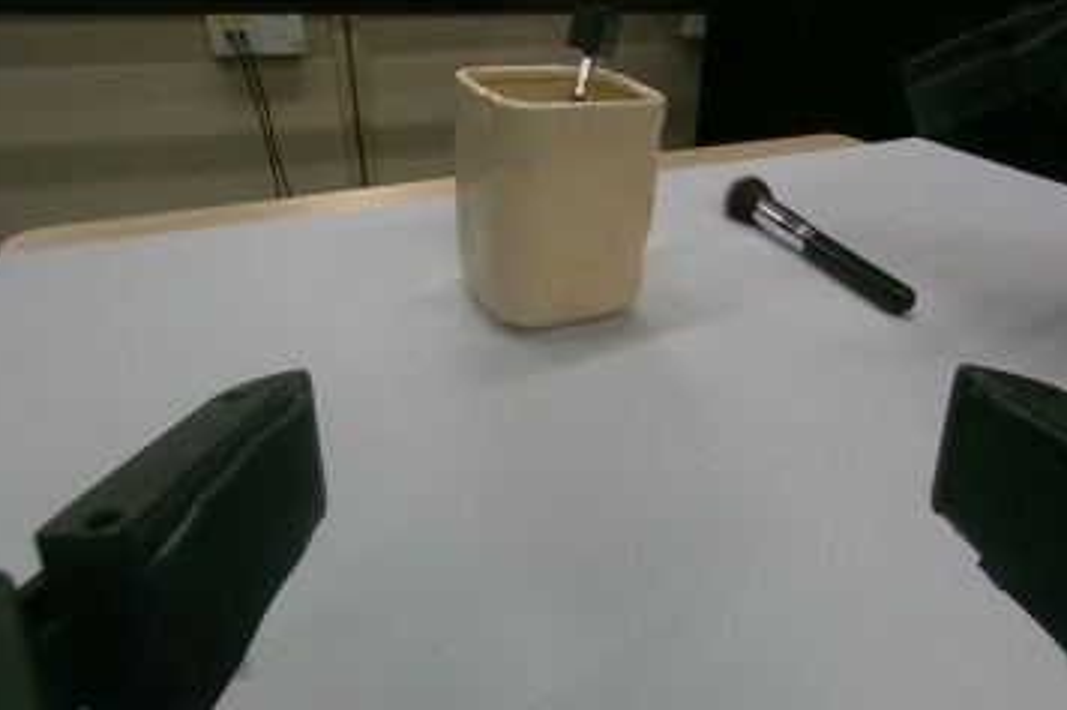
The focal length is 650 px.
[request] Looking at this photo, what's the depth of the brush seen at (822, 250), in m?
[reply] 0.395 metres
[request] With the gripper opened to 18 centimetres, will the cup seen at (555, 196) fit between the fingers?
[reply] Yep
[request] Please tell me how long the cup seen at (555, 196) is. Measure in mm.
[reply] 133 millimetres
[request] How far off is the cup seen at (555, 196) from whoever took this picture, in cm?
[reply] 27.8 centimetres
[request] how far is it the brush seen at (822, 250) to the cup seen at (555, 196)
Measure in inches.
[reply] 7.8 inches
